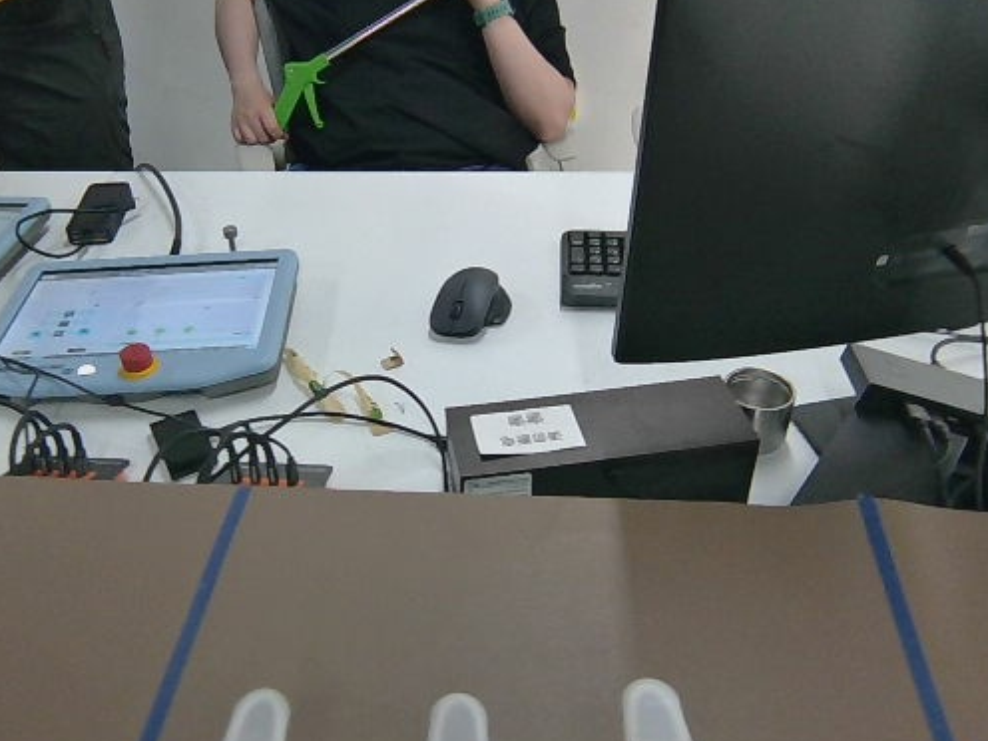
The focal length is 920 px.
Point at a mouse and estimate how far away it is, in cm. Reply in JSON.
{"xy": [473, 299], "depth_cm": 91.2}
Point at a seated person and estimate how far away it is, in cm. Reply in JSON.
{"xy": [417, 26], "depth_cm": 154.7}
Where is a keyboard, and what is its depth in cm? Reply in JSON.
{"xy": [596, 265], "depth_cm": 97.5}
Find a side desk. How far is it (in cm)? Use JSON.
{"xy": [395, 236], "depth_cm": 108.0}
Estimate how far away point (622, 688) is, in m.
0.48
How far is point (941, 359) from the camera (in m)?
0.84
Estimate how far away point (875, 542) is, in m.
0.55
